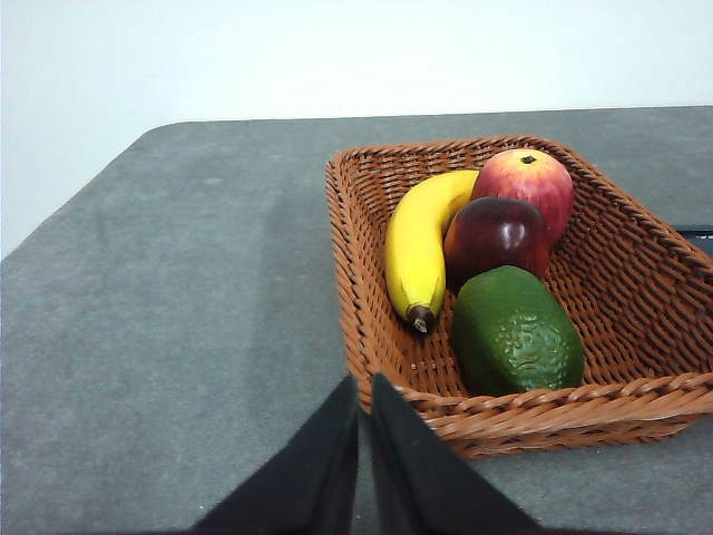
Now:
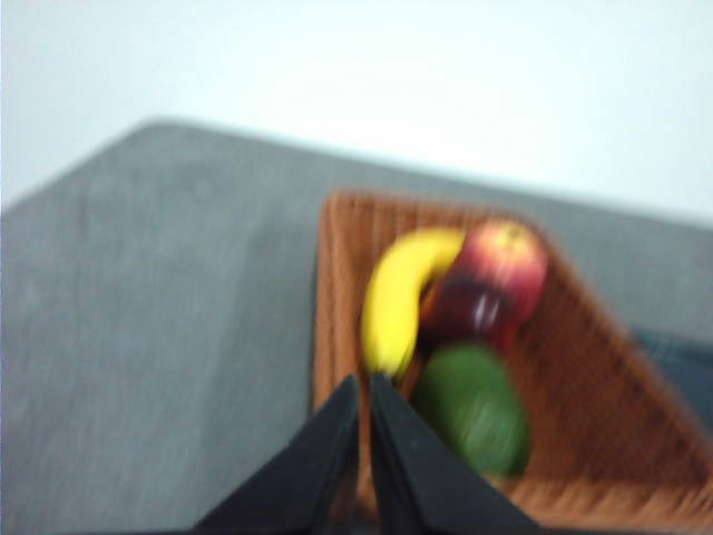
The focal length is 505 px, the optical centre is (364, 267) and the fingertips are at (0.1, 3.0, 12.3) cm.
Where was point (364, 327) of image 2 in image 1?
[389, 274]
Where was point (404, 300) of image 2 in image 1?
[427, 240]
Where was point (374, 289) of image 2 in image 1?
[394, 235]
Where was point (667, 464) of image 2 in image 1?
out of view
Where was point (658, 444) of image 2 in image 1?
out of view
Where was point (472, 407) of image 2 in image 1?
[512, 325]
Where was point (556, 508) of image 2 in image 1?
[614, 406]
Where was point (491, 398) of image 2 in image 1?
[532, 312]
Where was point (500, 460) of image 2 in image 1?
[551, 372]
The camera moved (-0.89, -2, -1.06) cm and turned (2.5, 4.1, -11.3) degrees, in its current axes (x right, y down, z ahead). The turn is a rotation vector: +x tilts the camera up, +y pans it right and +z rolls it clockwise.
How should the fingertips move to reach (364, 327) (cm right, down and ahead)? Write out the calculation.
Match in image 1: (389, 274)
Lens distortion: small
Corrected for the turn = (389, 274) rotated by (-2.5, -4.1, 11.3) degrees = (349, 297)
Shift in y = 297 − 327 = -30 px
Pixels from centre = 297 − 267 = 30 px
Depth = (focal length × move down − pixels from centre × move ahead) / shift = (505 × (-2) − 30 × (-1.06)) / (-30) = (-1010 − (-31.8)) / (-30) = -978.2 / (-30) = 32.6 cm
Right of the camera = (x − centre x) × depth / focal length = (364 − 364) × 32.6 / 505 = 0.0 cm
Down from the camera = (y − centre y) × depth / focal length = (327 − 267) × 32.6 / 505 = 3.9 cm
Offset = (right, down, depth) − fingertips = (0.0, 3.9, 32.6) − (0.1, 3.0, 12.3) = (-0.1, 0.9, 20.3) cm
Is that point where the fingertips would close? no
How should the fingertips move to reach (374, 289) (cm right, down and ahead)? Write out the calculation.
Match in image 1: (394, 235)
Lens distortion: small
Corrected for the turn = (394, 235) rotated by (-2.5, -4.1, 11.3) degrees = (362, 260)
Shift in y = 260 − 289 = -29 px
Pixels from centre = 260 − 267 = -7 px
Depth = (focal length × move down − pixels from centre × move ahead) / shift = (505 × (-2) − (-7) × (-1.06)) / (-29) = (-1010 − 7.42) / (-29) = -1017.42 / (-29) = 35.1 cm
Right of the camera = (x − centre x) × depth / focal length = (374 − 364) × 35.1 / 505 = 0.7 cm
Down from the camera = (y − centre y) × depth / focal length = (289 − 267) × 35.1 / 505 = 1.5 cm
Offset = (right, down, depth) − fingertips = (0.7, 1.5, 35.1) − (0.1, 3.0, 12.3) = (0.6, -1.5, 22.8) cm
Is that point where the fingertips would close? no
